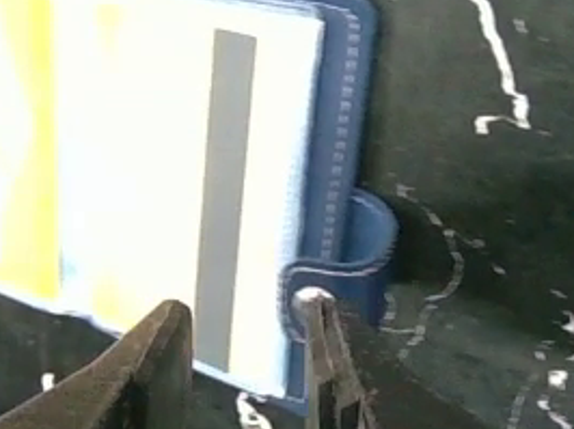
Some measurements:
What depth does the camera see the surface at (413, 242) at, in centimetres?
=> Looks like 19.0 cm.
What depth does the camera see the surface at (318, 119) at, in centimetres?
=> Looks like 18.5 cm.
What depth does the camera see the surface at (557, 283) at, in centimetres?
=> Looks like 17.7 cm.
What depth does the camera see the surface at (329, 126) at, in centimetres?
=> Looks like 18.5 cm.
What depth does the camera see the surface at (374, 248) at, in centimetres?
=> Looks like 18.7 cm.
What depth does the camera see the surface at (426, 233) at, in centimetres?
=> Looks like 18.8 cm.
